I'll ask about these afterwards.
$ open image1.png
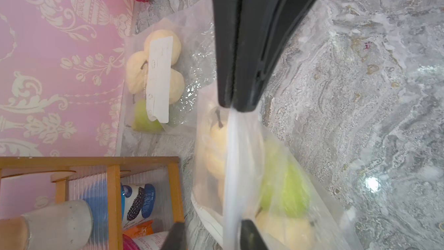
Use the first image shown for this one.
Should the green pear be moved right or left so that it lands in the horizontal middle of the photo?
right
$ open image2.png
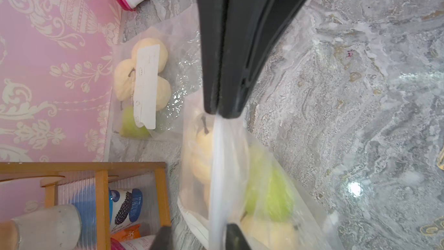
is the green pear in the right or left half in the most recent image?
left
